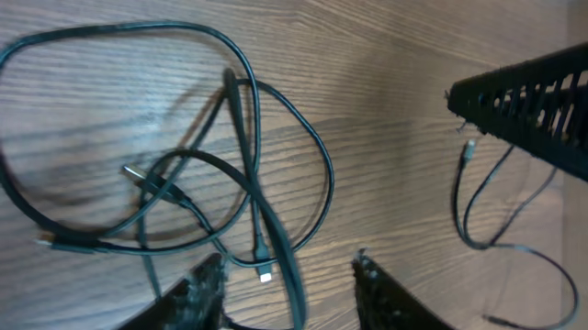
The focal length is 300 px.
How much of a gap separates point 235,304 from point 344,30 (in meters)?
0.264

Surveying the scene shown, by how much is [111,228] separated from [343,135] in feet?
0.669

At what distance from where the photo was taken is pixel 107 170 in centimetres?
18.7

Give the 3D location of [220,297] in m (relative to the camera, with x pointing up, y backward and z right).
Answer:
(-0.040, -0.090, -0.023)

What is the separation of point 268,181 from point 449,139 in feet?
0.874

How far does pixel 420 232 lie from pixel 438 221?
3.9 centimetres

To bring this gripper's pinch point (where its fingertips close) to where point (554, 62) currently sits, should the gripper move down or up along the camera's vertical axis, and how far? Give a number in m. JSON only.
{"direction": "up", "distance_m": 0.080}

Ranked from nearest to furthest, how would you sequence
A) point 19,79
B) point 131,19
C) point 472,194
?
point 19,79 < point 131,19 < point 472,194

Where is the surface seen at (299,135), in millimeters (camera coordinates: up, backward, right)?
(27, -263, 4)

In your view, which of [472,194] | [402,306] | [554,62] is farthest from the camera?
[472,194]

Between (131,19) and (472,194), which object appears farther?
(472,194)

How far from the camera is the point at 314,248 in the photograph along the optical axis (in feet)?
0.907

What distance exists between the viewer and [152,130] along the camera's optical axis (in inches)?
7.87

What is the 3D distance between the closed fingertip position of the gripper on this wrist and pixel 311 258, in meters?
0.187

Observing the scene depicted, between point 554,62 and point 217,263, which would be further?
point 554,62

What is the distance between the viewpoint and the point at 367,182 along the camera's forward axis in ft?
1.017

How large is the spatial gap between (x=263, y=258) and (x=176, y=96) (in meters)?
0.140

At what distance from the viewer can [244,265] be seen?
0.753 feet

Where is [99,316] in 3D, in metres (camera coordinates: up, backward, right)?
(-0.096, -0.187, -0.124)

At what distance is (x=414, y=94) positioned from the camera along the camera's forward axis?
1.135 ft

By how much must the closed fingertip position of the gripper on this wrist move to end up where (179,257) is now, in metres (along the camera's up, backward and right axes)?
(-0.032, -0.117, -0.082)

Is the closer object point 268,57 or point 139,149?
point 139,149

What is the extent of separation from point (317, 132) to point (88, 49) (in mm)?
178

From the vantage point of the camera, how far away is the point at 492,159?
0.450 metres

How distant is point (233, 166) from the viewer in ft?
0.760

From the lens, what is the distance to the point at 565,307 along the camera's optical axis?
0.636 m

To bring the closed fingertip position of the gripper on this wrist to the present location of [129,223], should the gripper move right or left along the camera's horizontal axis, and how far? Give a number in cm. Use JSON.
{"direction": "left", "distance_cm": 10.5}
